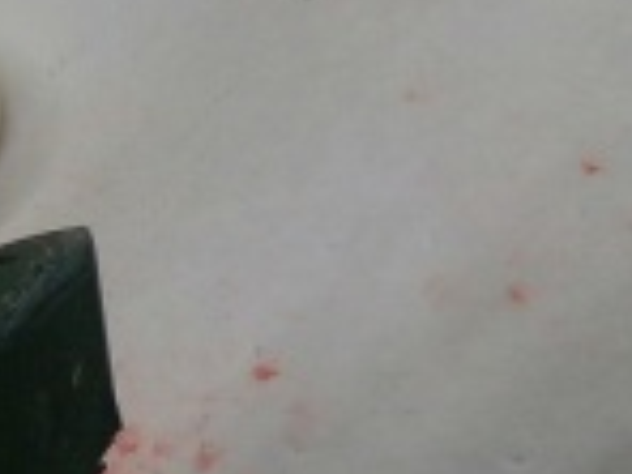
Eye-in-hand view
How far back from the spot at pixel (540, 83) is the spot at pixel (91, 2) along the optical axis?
6.1 cm

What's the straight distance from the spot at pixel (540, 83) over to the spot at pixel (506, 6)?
2.4 cm

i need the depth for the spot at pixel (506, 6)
19.8 cm

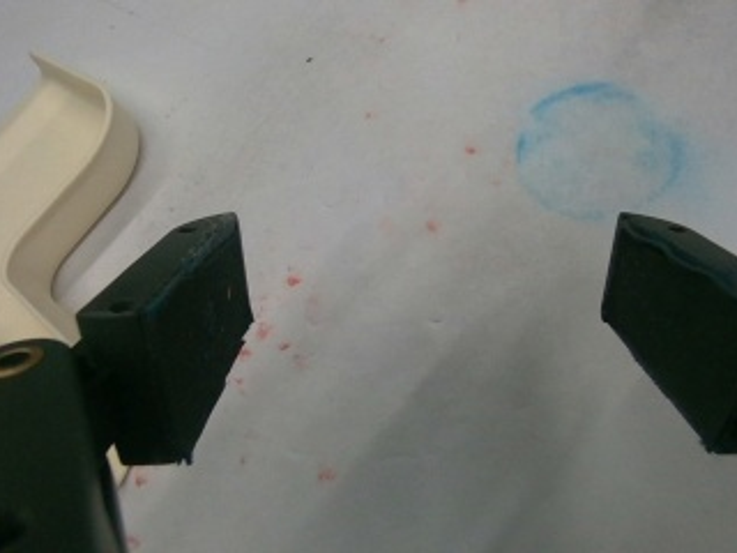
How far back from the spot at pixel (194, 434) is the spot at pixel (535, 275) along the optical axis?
4.8 cm

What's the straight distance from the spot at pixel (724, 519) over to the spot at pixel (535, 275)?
6.8 cm

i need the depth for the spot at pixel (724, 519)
9.8 cm

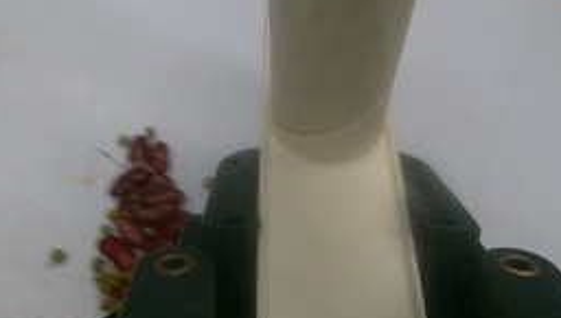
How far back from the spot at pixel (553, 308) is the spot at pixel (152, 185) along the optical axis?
11.9 cm

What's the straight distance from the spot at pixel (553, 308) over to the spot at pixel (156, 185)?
14.6 cm

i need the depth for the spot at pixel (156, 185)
18.1 cm

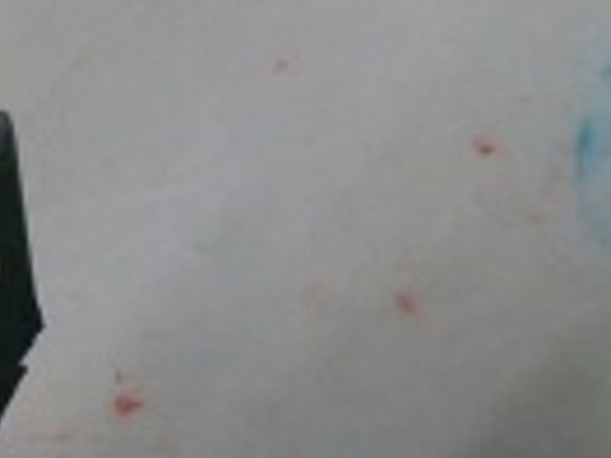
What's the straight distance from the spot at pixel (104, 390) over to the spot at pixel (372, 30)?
7.7 cm

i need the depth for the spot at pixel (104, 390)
15.7 cm

